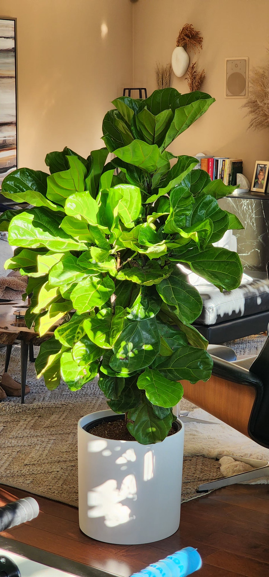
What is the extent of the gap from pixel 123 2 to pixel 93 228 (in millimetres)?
5393

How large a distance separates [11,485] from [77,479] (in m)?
0.27

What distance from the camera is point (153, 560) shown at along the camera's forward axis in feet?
5.71

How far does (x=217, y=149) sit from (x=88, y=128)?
134cm

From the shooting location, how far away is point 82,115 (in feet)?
19.1

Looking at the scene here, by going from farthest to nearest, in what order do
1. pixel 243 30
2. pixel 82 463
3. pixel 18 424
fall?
pixel 243 30 > pixel 18 424 > pixel 82 463

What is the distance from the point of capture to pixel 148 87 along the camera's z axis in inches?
248

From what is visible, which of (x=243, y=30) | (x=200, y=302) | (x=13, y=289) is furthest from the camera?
(x=243, y=30)

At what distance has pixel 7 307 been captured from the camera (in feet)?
12.3

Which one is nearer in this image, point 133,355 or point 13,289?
point 133,355

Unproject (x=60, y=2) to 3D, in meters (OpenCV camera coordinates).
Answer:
(-0.71, -2.73, 5.46)

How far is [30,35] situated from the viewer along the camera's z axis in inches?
209

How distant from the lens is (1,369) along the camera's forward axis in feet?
12.3

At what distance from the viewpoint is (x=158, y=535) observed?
182 centimetres

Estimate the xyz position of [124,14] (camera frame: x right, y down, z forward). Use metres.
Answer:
(-0.11, -2.93, 6.10)

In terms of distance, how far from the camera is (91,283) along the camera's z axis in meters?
1.53

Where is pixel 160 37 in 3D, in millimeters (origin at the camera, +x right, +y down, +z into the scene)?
(279, -2645, 6016)

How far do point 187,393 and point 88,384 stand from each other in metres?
1.28

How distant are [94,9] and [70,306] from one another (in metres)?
4.97

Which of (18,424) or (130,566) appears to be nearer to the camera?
(130,566)

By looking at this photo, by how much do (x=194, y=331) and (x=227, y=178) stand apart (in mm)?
4090

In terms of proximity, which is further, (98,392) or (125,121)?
(98,392)

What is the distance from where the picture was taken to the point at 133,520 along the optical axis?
1.78 meters
